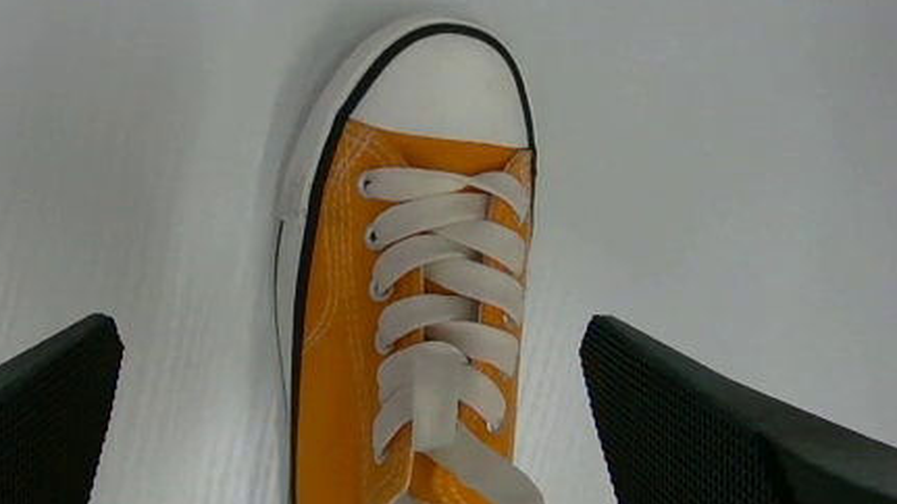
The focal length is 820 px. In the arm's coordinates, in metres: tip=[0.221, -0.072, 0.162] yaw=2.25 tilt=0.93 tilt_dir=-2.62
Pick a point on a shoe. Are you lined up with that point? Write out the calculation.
Shoe: at (404, 213)
Spot straight below the gripper: (269, 308)
Gap right in the image ≈ 0.039 m
Gap up in the image ≈ 0.032 m
Image right, in the arm's axes = (cos(yaw), sin(yaw)) = (cos(2.25), sin(2.25)) = (-0.628, 0.778)
Image up, in the arm's axes = (-sin(yaw), cos(yaw)) = (-0.778, -0.628)
Move = gap right · image right + gap up · image up = 0.039 · (-0.628, 0.778) + 0.032 · (-0.778, -0.628) = (-0.049, 0.010) m
New position = tip + move = (0.221, -0.072) + (-0.049, 0.010) = (0.172, -0.062) m
Distance to move = √((-0.049)² + 0.010²) = 0.050 m
Lined up (within 0.02 m)? 0.050 ≥ 0.02, so no
